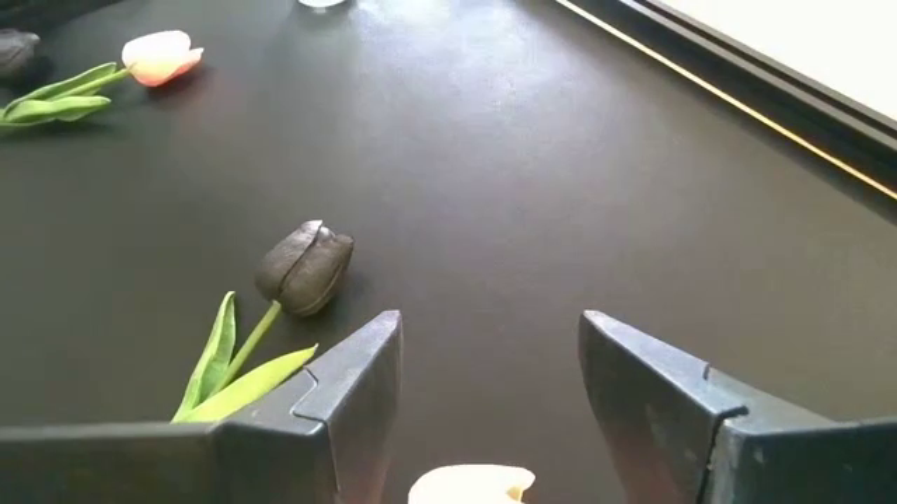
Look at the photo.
### Is 'go left' good advice for getting the gripper to the dark tulip @ [303, 266], judging by the camera view?
Yes.

### Hit the twisted leaf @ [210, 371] from its right side, as seen in the image: would it move toward the picture's middle?
No.

### Which way should the wrist shift in the image, right or left, to go from hovering above the dark tulip @ [303, 266] to hovering above the pink tulip @ [160, 56]?
Left.

### In standard image coordinates, where y grows downward, which of the pink tulip @ [160, 56] or the twisted leaf has the larger y value?
The twisted leaf.

### Which vertical rule-of-thirds line is the twisted leaf nearer to: left or right?
Left.

### Would a depth camera at this viewpoint give the dark tulip @ [303, 266] a greater depth reading than the pink tulip @ [160, 56]?
No.

